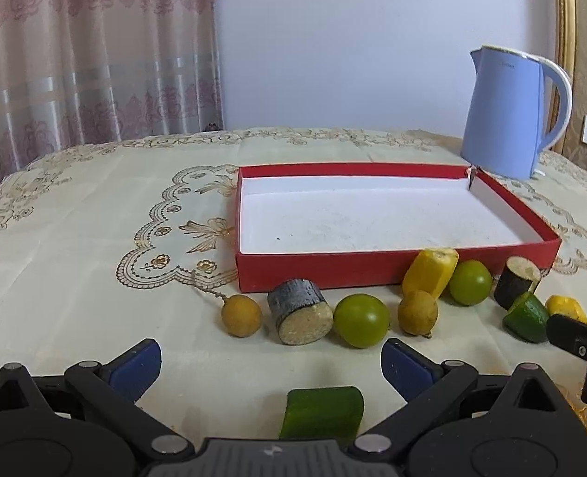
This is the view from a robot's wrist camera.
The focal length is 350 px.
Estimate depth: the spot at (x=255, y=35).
1184mm.

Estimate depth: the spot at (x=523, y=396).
74mm.

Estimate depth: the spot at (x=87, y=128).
878mm.

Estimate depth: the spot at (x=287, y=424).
135mm.

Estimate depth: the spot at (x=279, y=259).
237mm.

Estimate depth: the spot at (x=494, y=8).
805mm.

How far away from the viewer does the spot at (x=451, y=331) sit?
222mm.

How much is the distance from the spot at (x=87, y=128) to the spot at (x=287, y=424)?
1050mm.

